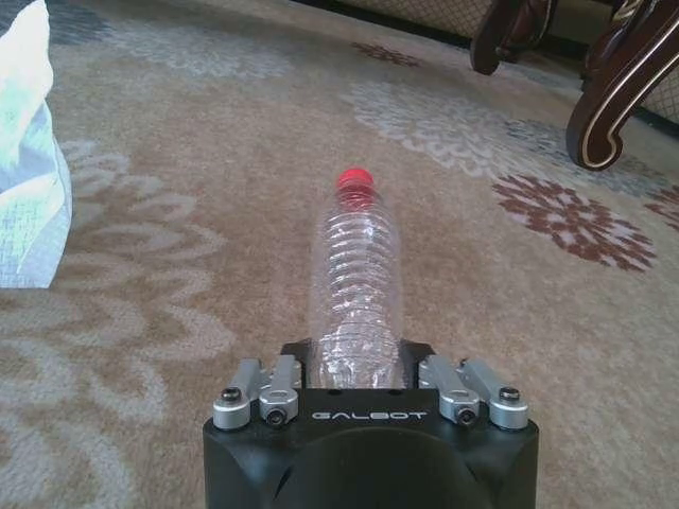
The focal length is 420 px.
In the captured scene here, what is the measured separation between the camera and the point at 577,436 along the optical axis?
0.846 feet

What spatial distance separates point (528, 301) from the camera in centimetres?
36.3

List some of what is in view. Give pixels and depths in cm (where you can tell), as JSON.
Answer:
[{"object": "tissue", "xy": [27, 179], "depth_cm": 23.6}, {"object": "bottle", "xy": [357, 277]}]

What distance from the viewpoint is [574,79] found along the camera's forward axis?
171.8cm

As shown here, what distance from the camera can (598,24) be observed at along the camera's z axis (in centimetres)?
218.7

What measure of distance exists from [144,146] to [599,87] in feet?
2.307

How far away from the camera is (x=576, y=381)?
297mm

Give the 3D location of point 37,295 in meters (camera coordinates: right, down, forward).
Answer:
(-0.177, 0.023, 0.247)

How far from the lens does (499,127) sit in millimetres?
803

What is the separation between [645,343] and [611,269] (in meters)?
0.114

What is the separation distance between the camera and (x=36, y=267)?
0.678 ft

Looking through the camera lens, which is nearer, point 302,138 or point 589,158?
point 302,138

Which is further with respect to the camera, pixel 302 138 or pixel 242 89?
pixel 242 89

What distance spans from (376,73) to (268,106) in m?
0.425

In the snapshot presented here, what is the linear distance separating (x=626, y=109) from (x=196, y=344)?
770mm

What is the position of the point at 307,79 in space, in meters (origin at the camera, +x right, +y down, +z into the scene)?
(-0.049, -0.325, 0.754)

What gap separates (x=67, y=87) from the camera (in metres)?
0.487

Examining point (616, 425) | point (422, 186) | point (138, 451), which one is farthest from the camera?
point (422, 186)
